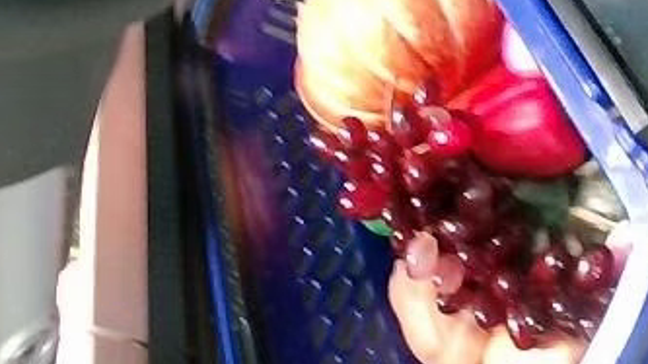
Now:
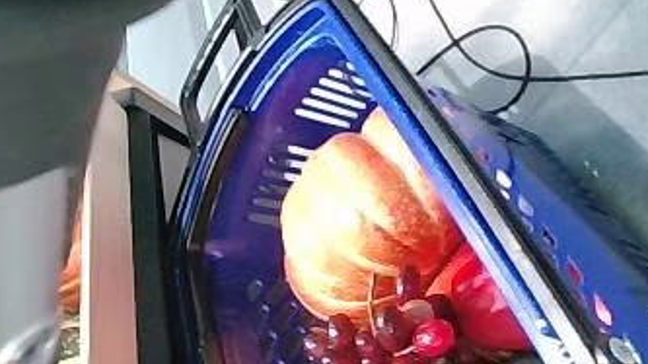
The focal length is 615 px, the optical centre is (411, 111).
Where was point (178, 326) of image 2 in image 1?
[186, 111]
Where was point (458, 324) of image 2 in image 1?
[474, 133]
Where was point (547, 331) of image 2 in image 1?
[599, 98]
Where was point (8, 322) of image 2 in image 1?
on the gripper
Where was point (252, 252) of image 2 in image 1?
[262, 61]
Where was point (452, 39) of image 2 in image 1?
out of view
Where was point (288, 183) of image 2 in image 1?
out of view
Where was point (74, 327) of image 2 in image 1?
hidden
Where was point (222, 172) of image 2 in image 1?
out of view
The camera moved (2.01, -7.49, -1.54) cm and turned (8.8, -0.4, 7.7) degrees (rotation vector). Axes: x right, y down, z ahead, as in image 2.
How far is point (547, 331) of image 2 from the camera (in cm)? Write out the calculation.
In image 1: (599, 98)
Lens distortion: small
Without the rotation = (599, 98) rotated by (-8.8, 0.4, -7.7) degrees = (608, 167)
Disparity in y = 167 - 331 = -164 px
Pixels from centre = 167 - 111 = 56 px
Depth = (focal length · move down - pixels from centre · move ahead) / disparity = (615 · (-7.49) - 56 · (-1.54)) / (-164) = (-4606.35 - (-86.24)) / (-164) = -4520.11 / (-164) = 27.6 cm
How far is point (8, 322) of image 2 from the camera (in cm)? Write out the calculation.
In image 1: it moves with the camera, so can't triangulate
Depth by eye ≈ 7.0 cm
